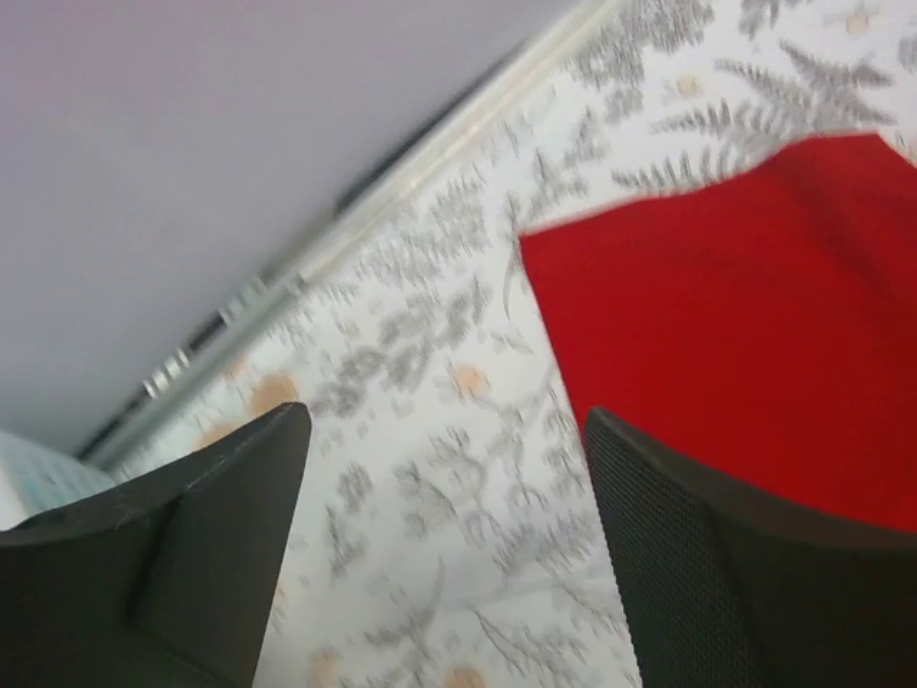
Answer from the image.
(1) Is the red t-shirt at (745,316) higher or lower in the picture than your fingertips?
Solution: Higher.
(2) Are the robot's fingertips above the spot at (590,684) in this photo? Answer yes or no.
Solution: Yes.
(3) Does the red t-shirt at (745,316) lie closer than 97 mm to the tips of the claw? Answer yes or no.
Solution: No.
